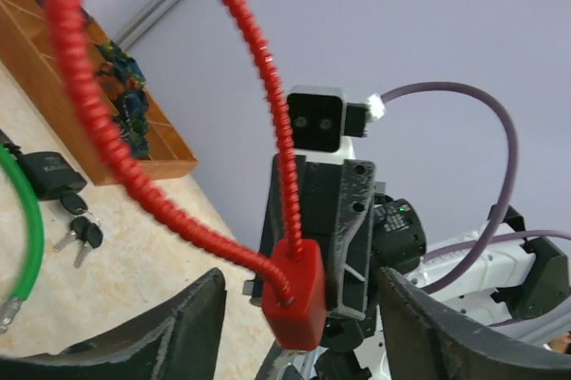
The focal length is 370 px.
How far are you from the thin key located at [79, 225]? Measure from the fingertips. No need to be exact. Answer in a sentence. The distance separating the thin key located at [79, 225] from the fingertips is 360 millimeters.
